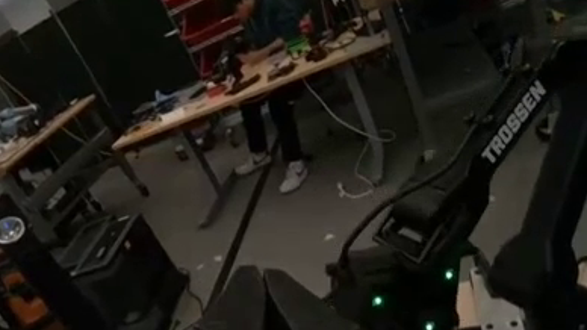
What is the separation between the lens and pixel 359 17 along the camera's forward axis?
2680 millimetres

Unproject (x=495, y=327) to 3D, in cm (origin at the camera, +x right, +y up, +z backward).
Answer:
(26.3, -21.5, -66.3)

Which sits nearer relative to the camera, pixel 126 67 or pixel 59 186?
pixel 59 186

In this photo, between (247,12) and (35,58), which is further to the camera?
(35,58)

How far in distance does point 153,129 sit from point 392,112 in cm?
159.9

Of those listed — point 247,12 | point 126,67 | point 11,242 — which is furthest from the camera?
point 126,67

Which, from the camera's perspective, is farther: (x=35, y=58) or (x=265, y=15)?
(x=35, y=58)

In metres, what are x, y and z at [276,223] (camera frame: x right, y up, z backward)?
(-0.112, -0.346, -2.888)

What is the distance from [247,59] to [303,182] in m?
0.867

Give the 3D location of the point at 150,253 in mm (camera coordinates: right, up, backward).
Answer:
(-751, -462, -2465)

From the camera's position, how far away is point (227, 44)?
3.327 meters

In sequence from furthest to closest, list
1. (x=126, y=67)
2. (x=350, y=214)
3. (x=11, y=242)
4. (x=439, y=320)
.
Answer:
(x=126, y=67) → (x=350, y=214) → (x=11, y=242) → (x=439, y=320)

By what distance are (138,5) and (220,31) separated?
3.685 feet

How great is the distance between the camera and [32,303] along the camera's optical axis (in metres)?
2.572

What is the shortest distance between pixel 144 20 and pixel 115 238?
93.72 inches

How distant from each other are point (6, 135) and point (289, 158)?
216.2 centimetres

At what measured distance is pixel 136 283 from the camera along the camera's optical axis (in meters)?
2.281

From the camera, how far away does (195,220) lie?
335.1 cm

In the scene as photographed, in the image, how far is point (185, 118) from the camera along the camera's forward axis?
277.8 centimetres

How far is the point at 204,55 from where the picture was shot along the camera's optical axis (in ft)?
11.194

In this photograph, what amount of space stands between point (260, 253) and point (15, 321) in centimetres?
146.4

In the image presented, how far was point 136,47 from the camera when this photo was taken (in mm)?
4178

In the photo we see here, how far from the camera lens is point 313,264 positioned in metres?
2.413
